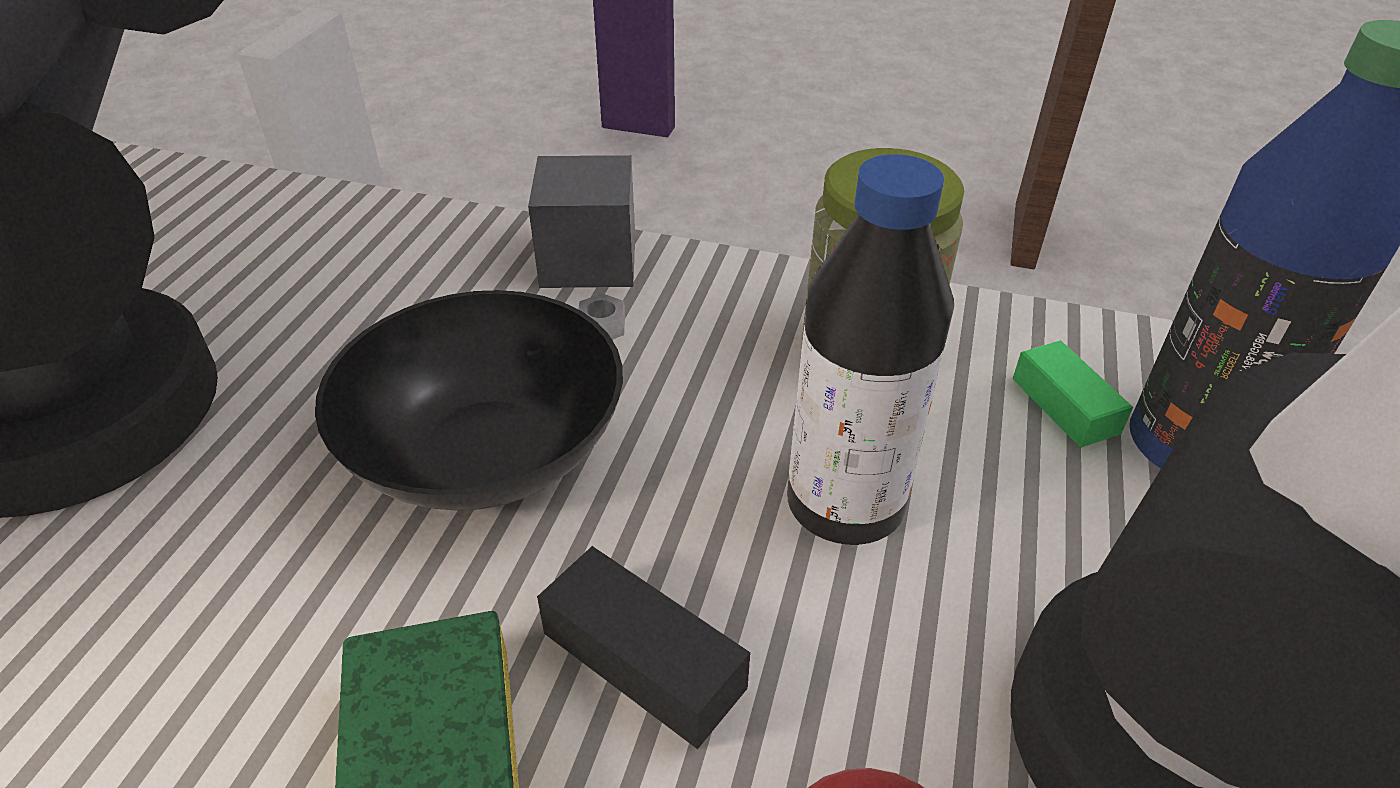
| depth reading for the block at (645,645) | 14.3 inches |
| pixel (837,82) / the block at (645,645) distance | 95.6 inches |
| the bottle at (1289,245) camera range | 14.7 inches |
| the cube at (583,221) depth from viewpoint | 21.4 inches |
| closer: pixel (197,122) or pixel (25,369) | pixel (25,369) |
| distance from camera to pixel (1026,769) | 13.8 inches |
